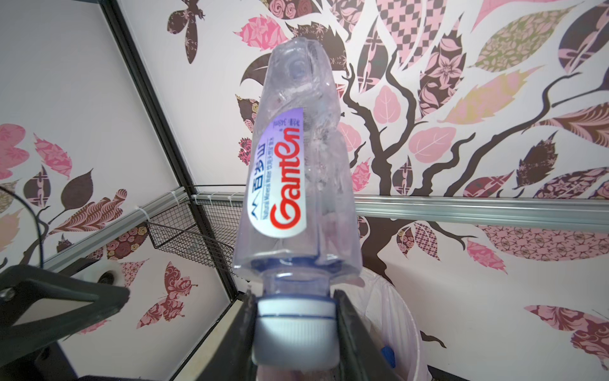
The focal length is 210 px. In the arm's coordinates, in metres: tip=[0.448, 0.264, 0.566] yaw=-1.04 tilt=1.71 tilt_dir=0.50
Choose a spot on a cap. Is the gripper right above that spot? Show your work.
Cap: at (297, 328)
Going straight down, the gripper lands at: (293, 303)
Offset right in the picture ≈ 0.003 m
Offset up in the picture ≈ -0.018 m
Picture right, in the arm's axes = (cos(yaw), sin(yaw)) = (cos(-1.04), sin(-1.04)) = (0.506, -0.862)
Picture up, in the arm's axes = (-sin(yaw), cos(yaw)) = (0.862, 0.506)
Move = offset right × picture right + offset up × picture up = 0.003 × (0.506, -0.862) + (-0.018) × (0.862, 0.506) = (-0.014, -0.012) m
Target = tip + move = (0.448, 0.264) + (-0.014, -0.012) = (0.434, 0.252) m
Distance to move = √((-0.014)² + (-0.012)²) = 0.018 m
Lined up (within 0.02 m)? 0.018 < 0.02, so yes
